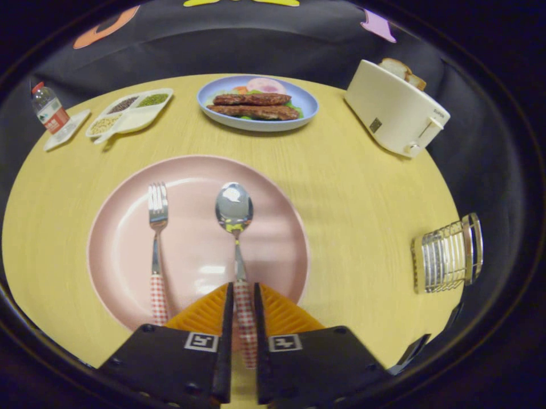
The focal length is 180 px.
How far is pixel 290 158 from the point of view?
23.4 centimetres

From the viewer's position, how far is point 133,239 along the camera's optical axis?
0.133 m

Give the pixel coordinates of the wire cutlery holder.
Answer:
[446,259]

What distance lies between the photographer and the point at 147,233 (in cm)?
14.1

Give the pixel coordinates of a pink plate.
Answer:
(120,250)

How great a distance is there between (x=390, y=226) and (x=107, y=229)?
335mm

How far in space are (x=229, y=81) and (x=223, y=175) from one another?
0.278 m

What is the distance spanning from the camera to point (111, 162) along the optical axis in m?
0.173

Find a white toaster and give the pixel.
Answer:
[394,116]

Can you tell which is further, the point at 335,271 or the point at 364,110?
the point at 364,110

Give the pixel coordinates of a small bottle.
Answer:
[49,110]

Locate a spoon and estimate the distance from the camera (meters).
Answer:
[235, 213], 0.167 meters

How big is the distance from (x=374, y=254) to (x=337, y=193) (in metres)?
0.100

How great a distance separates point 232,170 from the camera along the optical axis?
0.578ft

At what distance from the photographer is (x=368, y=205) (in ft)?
0.739

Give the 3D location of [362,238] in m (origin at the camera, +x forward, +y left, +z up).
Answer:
(0.199, -0.109, -0.045)

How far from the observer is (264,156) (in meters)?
0.226

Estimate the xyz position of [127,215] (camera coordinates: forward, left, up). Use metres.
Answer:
(0.139, 0.142, -0.012)

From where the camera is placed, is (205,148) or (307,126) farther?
(307,126)

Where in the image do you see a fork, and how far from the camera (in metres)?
(157,227), 0.146 metres

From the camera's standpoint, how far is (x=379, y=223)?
21.5cm

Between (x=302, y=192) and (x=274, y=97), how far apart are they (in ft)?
0.573

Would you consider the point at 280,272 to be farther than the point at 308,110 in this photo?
No
